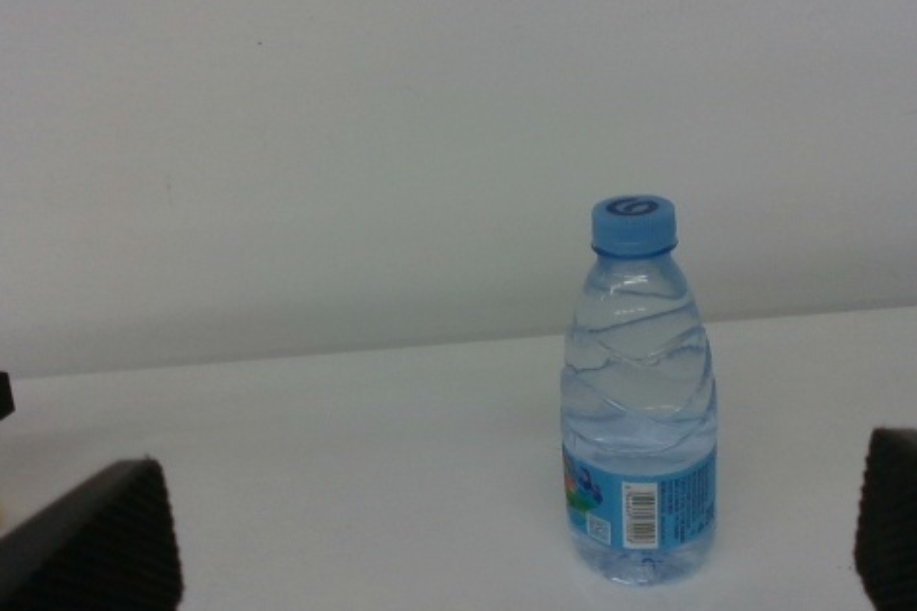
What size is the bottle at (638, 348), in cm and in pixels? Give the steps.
Physical size ≈ 16.2 cm
Edges: (638, 196), (638, 584)
Apparent size = 584 − 196 = 388 px
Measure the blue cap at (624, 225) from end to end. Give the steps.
Physical size ≈ 3.0 cm
Edges: (592, 225), (675, 225)
Apparent size = 675 − 592 = 83 px
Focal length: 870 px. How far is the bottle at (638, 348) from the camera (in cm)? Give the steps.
Depth = focal length × physical size ÷ apparent size = 870 × 16.2 ÷ 388 = 36.3 cm
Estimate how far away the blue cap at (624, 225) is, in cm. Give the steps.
Depth = focal length × physical size ÷ apparent size = 870 × 3.0 ÷ 83 = 31.4 cm
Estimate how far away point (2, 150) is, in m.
0.606
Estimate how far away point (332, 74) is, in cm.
58.4
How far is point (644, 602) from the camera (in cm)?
37.0
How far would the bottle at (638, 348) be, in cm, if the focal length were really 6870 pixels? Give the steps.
Depth = focal length × physical size ÷ apparent size = 6870 × 16.2 ÷ 388 = 286.8 cm
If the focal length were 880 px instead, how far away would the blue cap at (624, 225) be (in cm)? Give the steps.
Depth = focal length × physical size ÷ apparent size = 880 × 3.0 ÷ 83 = 31.8 cm
